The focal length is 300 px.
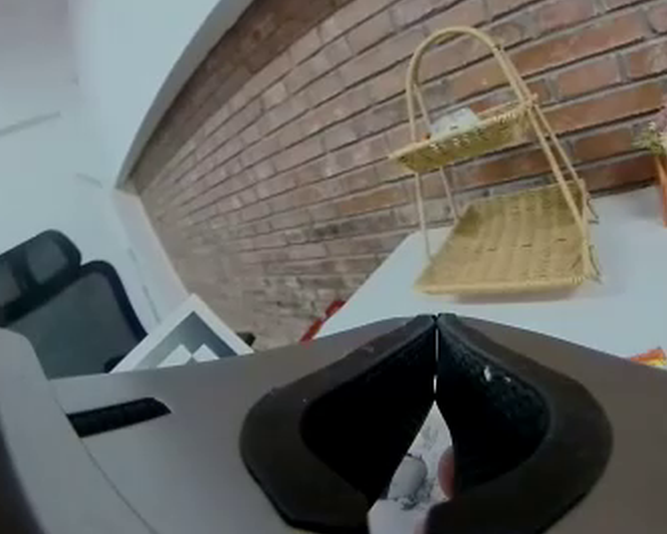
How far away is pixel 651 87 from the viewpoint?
231 millimetres

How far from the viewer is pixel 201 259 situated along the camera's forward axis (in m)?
1.877

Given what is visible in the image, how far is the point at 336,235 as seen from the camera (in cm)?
90.8

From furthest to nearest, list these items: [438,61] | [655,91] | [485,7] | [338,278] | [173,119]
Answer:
[173,119] > [338,278] > [438,61] > [485,7] > [655,91]

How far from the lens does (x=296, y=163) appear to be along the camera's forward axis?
33.64 inches

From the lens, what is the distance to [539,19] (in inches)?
11.31

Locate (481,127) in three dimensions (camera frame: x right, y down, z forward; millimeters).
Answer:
(135, -128, 239)

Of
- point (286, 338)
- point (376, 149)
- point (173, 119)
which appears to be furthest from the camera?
point (286, 338)

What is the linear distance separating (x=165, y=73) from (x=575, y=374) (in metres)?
1.188

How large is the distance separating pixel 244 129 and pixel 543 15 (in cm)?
90.8

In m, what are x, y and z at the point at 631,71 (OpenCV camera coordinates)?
(0.436, -0.271, 0.239)

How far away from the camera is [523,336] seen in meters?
0.087

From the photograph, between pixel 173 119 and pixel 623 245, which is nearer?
pixel 623 245

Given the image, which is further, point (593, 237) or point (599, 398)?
point (593, 237)

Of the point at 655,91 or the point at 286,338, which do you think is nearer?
the point at 655,91

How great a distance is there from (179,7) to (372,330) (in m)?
1.003

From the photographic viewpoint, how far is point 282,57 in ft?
2.240

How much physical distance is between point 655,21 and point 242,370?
0.599 meters

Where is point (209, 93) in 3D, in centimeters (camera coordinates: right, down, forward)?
(-47.4, -57.1, 98.2)

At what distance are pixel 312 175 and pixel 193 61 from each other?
552 mm

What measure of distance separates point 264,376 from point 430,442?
237mm

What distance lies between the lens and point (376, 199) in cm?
72.9

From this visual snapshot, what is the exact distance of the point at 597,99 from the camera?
0.986 ft
